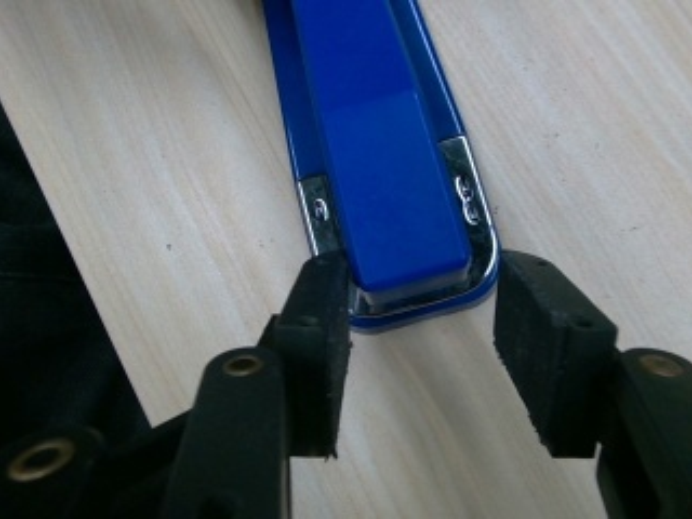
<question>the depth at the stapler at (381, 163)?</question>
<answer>10 centimeters</answer>
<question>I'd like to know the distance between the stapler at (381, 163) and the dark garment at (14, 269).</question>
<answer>16 centimeters</answer>
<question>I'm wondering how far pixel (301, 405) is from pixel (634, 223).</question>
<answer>12 centimeters</answer>
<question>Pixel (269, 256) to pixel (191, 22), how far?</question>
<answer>9 centimeters</answer>
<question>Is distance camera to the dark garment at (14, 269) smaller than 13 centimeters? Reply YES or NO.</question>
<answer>NO</answer>
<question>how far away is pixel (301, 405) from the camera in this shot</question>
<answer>8 centimeters</answer>
